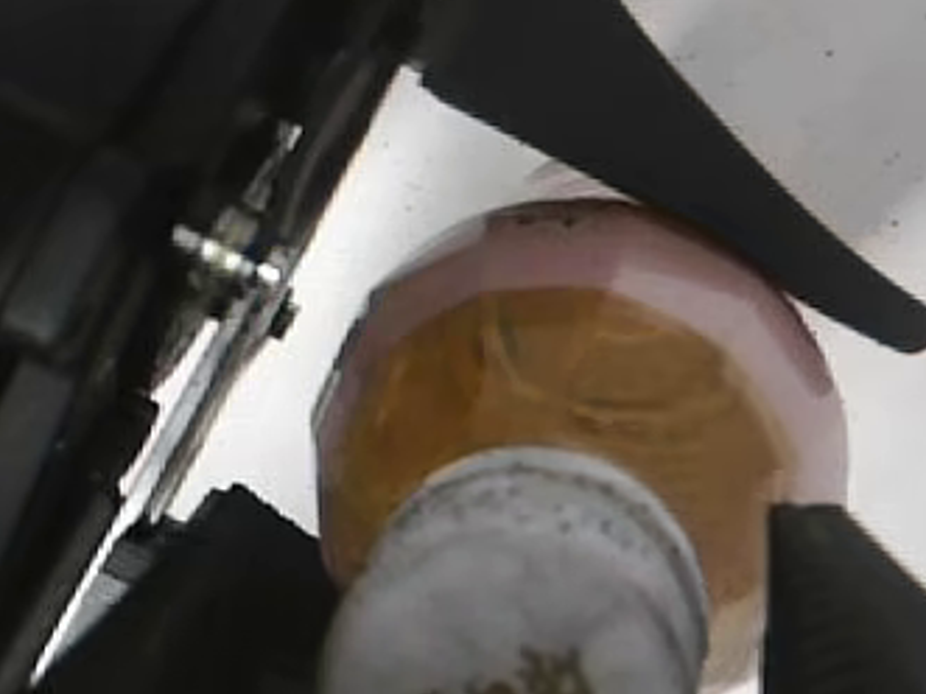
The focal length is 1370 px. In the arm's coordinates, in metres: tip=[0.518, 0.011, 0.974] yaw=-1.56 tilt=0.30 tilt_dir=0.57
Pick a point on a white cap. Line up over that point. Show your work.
White cap: pixel (510, 687)
Spot straight below the gripper: (516, 617)
Offset right in the picture ~ 0.003 m
Offset up in the picture ~ 0.004 m
Picture right, in the arm's axes = (cos(yaw), sin(yaw)) = (cos(-1.56), sin(-1.56)) = (0.011, -1.000)
Picture up, in the arm's axes = (-sin(yaw), cos(yaw)) = (1.000, 0.011)
Move = offset right * picture right + offset up * picture up = 0.003 * (0.011, -1.000) + 0.004 * (1.000, 0.011) = (0.004, -0.003) m
Goal = tip + move = (0.518, 0.011) + (0.004, -0.003) = (0.522, 0.008) m
Length of the move = sqrt(0.004**2 + (-0.003)**2) = 0.005 m
Lined up to begin with (within 0.02 m)? 0.005 < 0.02, so yes
